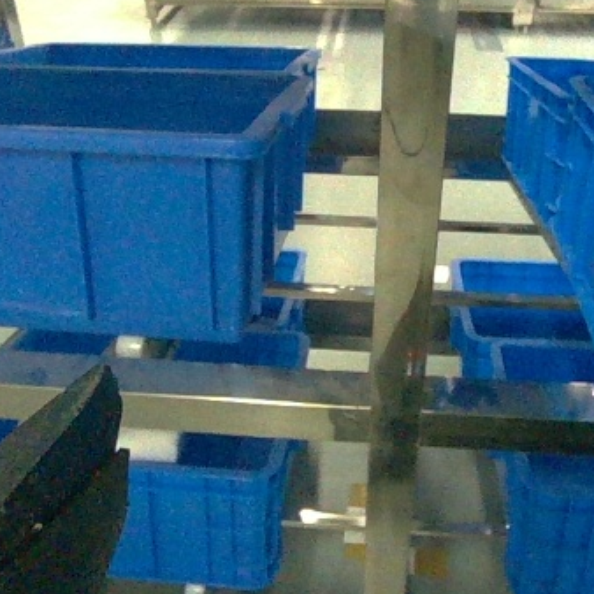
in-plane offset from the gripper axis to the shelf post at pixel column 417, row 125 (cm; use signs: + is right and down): [2.9, 9.1]
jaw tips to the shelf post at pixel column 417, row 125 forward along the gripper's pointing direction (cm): 29.8
